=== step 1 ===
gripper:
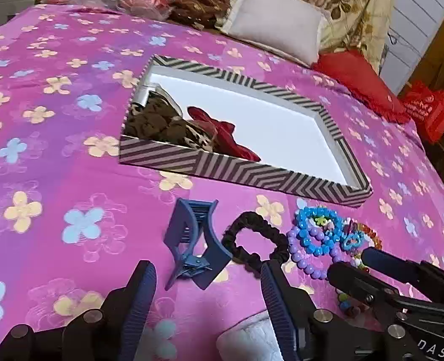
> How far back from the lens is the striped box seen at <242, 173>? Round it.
That's 28 cm.
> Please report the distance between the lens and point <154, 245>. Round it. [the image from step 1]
Somewhere near 21 cm.
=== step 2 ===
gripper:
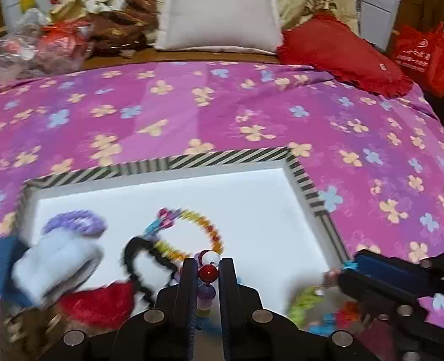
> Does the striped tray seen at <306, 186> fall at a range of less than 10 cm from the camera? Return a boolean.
false
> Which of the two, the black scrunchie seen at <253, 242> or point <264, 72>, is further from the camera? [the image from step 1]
I'd go with point <264, 72>.
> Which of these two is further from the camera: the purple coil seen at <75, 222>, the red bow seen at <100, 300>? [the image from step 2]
That would be the purple coil.
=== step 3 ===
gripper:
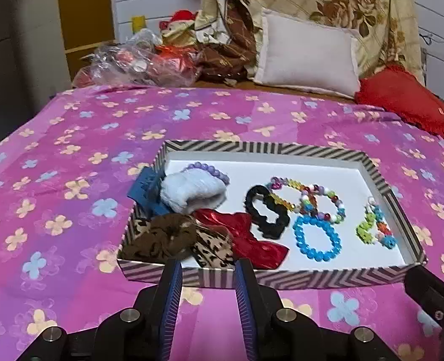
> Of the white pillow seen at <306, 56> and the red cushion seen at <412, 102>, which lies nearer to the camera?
Going with the red cushion.
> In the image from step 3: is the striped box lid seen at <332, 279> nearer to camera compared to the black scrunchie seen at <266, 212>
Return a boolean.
true
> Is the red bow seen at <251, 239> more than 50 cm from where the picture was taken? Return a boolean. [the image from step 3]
false
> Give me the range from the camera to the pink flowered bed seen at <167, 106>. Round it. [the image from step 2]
Maybe 42 cm.
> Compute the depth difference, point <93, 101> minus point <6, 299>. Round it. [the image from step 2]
My estimate is 28 cm.
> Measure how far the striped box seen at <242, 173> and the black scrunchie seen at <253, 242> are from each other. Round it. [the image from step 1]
It comes to 7 cm.
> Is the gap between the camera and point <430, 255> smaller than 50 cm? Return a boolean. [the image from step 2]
true
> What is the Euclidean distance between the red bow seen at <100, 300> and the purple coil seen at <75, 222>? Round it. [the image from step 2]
My estimate is 8 cm.
